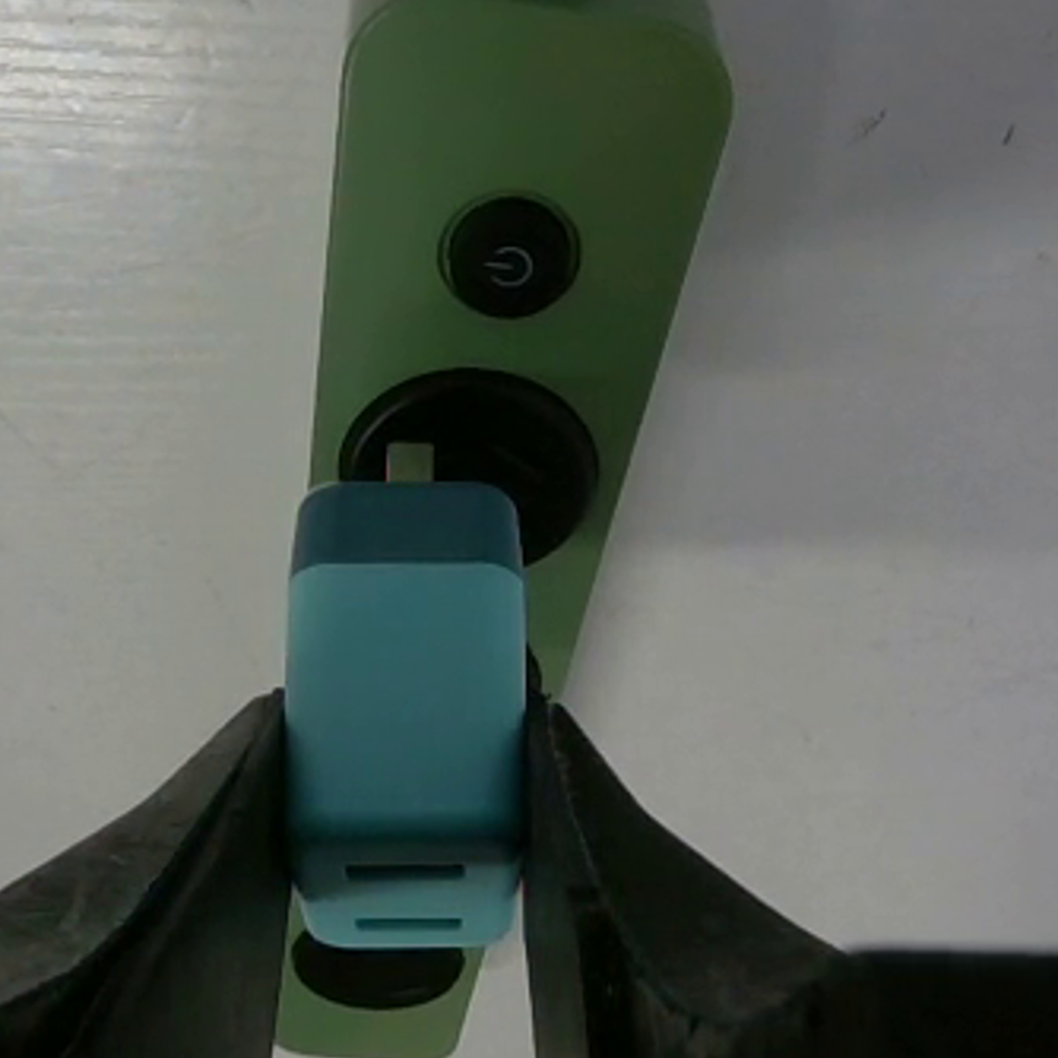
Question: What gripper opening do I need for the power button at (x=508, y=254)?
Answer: 1.7 centimetres

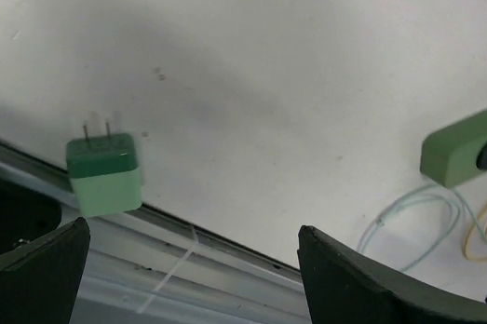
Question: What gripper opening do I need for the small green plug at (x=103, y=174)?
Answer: 4.1 centimetres

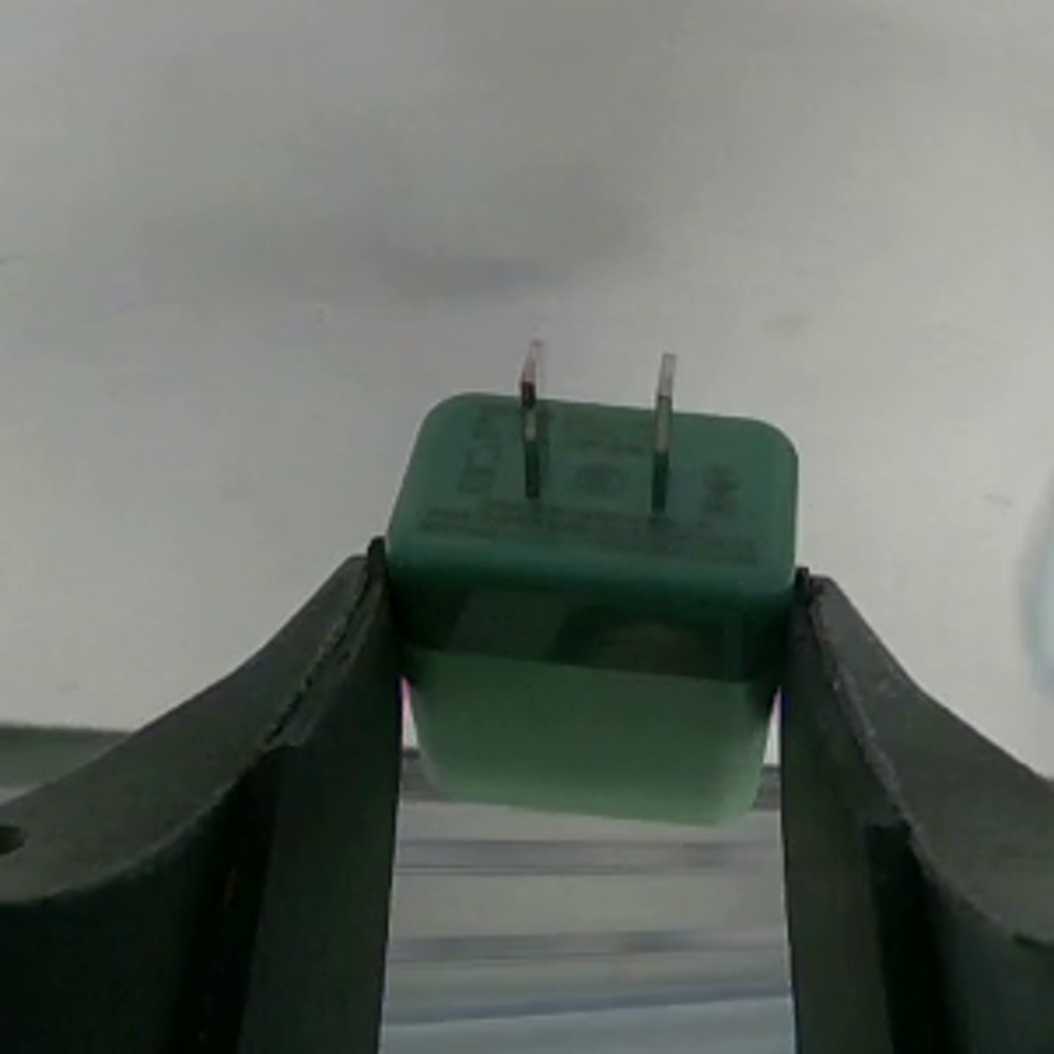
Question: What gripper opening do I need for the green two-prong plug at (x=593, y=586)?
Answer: 4.1 centimetres

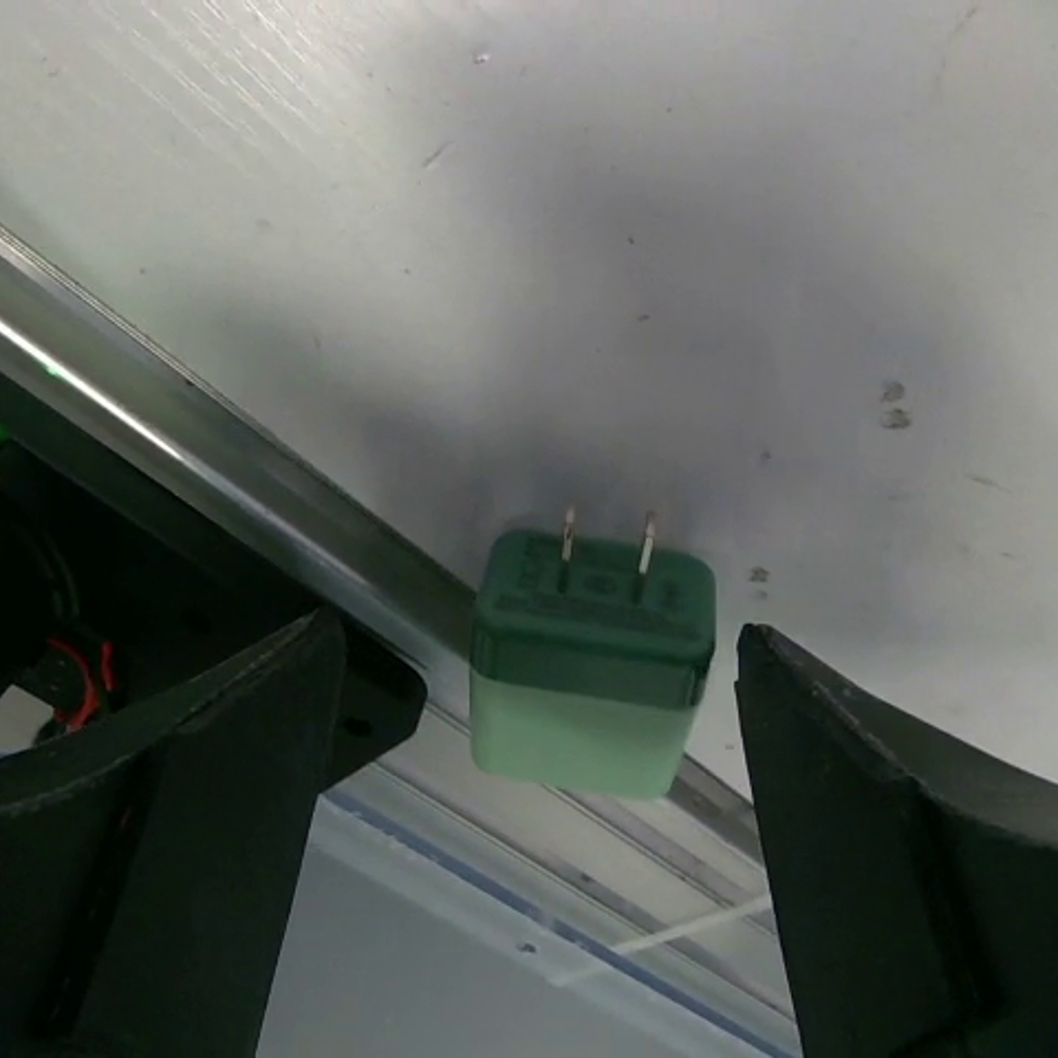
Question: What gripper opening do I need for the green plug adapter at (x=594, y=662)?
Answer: 4.0 centimetres

